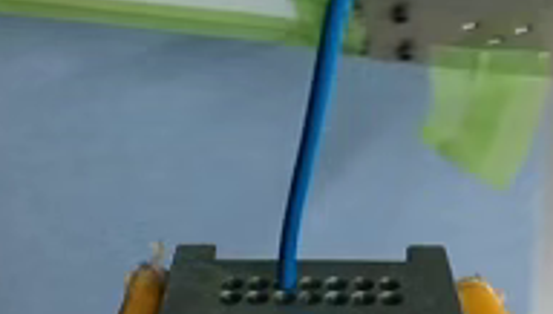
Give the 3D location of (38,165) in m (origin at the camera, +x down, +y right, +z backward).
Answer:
(0.008, -0.210, -0.772)

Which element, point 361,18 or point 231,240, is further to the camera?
point 231,240

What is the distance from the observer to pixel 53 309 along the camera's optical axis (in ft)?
2.726

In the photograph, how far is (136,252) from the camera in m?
0.793

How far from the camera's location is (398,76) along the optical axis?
26.99 inches

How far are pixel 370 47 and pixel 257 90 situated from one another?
17.6 cm

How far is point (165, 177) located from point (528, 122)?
345 millimetres

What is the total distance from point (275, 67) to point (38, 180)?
0.796ft

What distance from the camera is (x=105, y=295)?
0.816 meters

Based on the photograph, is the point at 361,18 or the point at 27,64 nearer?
the point at 361,18

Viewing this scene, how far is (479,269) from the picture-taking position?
29.68 inches

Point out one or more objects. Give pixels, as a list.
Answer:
- blue cable (321, 93)

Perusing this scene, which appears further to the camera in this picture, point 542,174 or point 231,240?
point 231,240

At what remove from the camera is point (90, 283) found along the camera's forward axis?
2.670 feet

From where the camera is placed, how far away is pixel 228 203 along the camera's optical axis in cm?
76.3

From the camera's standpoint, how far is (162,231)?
78.2 cm

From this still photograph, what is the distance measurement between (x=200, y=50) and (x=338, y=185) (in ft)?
0.538

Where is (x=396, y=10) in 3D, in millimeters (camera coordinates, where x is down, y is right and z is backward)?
(-89, 72, -524)
